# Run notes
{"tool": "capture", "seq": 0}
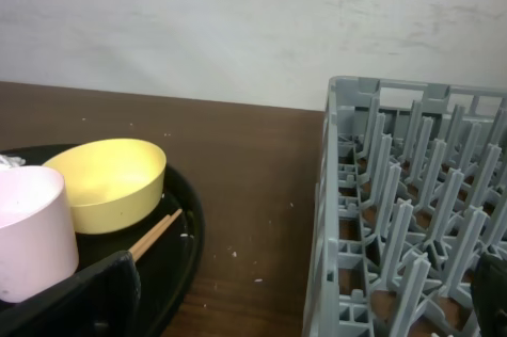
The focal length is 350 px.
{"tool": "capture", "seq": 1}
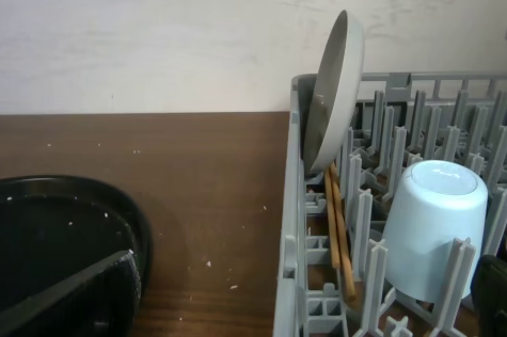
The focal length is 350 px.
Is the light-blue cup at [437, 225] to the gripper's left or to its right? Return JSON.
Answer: {"value": "right"}
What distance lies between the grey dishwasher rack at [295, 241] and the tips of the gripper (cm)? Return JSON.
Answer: {"value_cm": 11}
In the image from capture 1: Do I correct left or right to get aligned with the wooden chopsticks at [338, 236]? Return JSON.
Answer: {"value": "right"}
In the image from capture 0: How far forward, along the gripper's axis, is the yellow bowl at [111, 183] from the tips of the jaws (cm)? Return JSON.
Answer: {"value_cm": 27}
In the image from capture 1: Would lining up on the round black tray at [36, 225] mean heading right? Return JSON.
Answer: {"value": false}
